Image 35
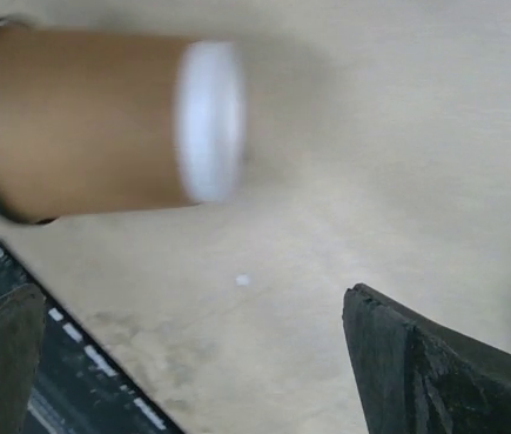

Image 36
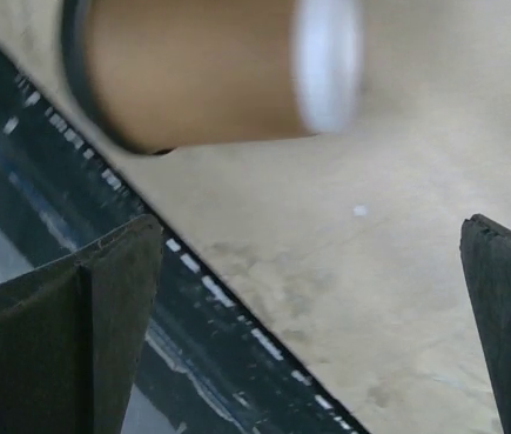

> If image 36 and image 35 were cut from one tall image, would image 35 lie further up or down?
up
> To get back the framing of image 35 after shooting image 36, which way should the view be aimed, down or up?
up
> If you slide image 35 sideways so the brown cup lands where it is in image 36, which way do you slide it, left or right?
right
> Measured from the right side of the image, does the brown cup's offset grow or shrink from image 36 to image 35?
grow
